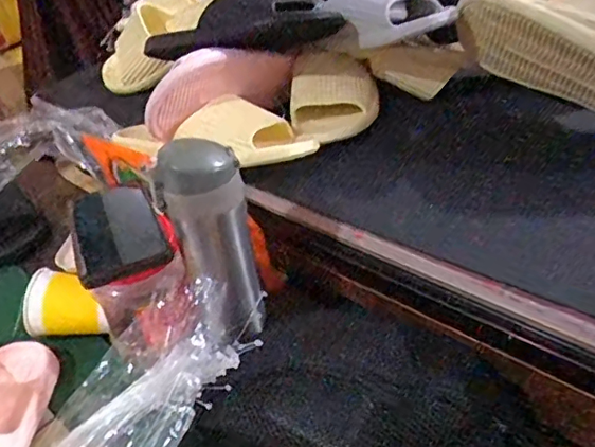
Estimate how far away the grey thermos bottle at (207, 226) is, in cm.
51.1
